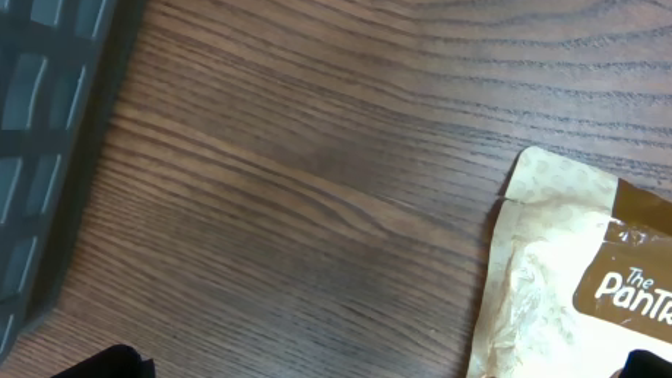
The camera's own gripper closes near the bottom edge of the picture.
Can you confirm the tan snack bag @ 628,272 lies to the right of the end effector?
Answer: yes
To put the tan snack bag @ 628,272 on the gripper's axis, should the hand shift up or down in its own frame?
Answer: down
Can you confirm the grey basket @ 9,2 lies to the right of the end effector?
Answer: no
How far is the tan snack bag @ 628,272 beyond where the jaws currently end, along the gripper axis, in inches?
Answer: roughly 4.0 inches
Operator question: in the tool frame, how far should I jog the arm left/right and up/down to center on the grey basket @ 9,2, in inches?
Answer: left by 4.3 inches; up by 2.6 inches
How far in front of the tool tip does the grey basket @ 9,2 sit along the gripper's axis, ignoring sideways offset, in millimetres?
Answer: roughly 82 millimetres
